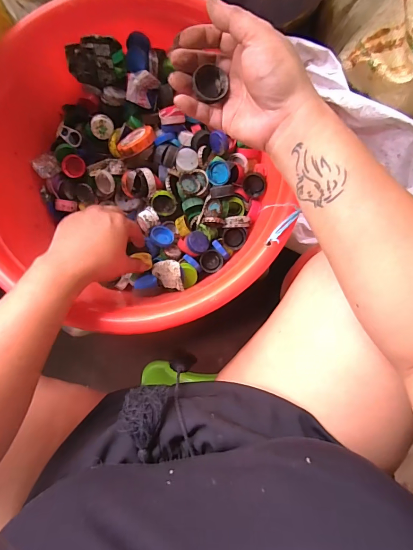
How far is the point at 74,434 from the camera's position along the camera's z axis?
358 millimetres

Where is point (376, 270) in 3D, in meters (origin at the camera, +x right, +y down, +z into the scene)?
(0.119, -0.003, 0.234)

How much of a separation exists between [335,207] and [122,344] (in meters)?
0.617

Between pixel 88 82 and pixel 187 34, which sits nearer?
pixel 187 34

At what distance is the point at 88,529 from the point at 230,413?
157 millimetres

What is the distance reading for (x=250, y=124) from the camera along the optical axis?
0.871 ft

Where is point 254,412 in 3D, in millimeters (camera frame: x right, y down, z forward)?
(45, 130, 317)

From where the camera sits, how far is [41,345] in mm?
287

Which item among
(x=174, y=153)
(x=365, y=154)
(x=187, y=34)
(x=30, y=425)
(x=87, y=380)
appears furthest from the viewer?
(x=87, y=380)

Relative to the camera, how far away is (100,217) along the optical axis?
0.356 m

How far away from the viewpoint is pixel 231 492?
192 millimetres

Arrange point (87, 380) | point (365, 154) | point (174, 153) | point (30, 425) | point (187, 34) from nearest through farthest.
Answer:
point (365, 154)
point (187, 34)
point (30, 425)
point (174, 153)
point (87, 380)

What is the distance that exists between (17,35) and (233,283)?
14.58 inches

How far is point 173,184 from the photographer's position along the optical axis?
0.444m

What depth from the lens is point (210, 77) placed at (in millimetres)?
295

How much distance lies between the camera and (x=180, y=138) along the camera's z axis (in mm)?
442

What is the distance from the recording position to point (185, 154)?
0.438 meters

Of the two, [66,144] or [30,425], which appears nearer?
[30,425]

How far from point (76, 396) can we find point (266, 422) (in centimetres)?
23.5

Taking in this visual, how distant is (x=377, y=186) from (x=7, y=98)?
16.51 inches

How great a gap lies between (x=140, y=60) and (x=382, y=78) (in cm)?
31.5

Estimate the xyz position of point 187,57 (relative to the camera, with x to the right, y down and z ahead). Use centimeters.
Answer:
(-1.6, -18.6, 28.6)

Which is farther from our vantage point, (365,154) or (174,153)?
(174,153)
